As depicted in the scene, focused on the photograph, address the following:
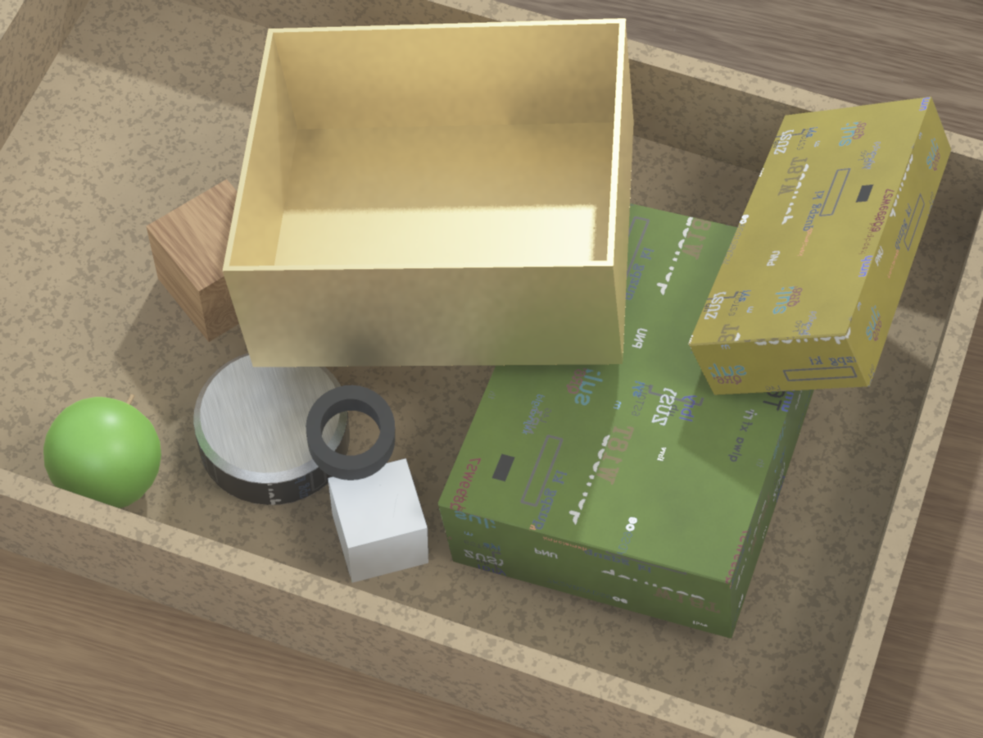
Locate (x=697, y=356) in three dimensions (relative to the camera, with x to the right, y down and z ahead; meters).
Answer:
(0.108, -0.007, 1.144)

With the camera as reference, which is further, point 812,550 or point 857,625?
point 812,550

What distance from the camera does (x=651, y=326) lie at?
1.19 m

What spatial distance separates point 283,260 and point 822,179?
0.992 feet

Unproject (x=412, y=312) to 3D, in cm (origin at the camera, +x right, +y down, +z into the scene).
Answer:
(-4.1, -2.9, 113.9)

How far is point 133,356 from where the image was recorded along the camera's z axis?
1.26 metres

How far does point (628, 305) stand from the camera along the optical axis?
1.20 metres

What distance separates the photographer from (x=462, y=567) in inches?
47.17

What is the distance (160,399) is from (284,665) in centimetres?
18.0

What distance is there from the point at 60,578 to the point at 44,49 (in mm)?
353

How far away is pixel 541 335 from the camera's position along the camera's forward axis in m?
1.15

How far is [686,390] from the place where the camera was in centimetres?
116.7

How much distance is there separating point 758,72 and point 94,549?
145.4cm

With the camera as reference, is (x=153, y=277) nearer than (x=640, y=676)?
No

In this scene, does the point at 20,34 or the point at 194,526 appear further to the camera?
the point at 20,34

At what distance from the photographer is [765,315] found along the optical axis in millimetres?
1131

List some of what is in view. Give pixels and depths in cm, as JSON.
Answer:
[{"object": "box", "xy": [630, 455], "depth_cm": 114.9}]

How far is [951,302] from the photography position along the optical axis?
1.27 metres
